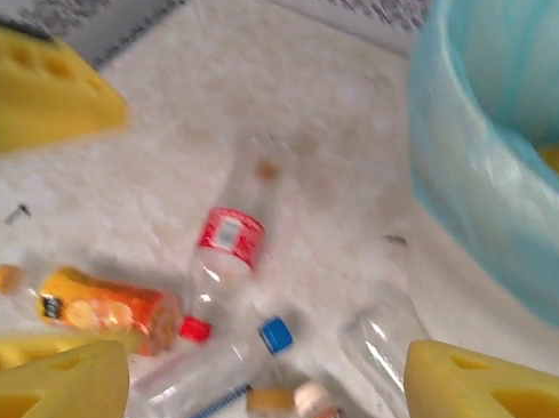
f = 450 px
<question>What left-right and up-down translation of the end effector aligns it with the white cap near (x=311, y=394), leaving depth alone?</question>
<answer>right by 4.1 centimetres, down by 25.0 centimetres</answer>
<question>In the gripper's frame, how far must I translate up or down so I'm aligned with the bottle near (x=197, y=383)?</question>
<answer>down by 27.9 centimetres</answer>
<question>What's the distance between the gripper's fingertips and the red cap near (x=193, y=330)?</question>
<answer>34.6 centimetres</answer>
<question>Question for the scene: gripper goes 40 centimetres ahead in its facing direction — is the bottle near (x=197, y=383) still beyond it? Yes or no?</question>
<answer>no</answer>
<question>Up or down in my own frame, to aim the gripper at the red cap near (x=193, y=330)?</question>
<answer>down</answer>
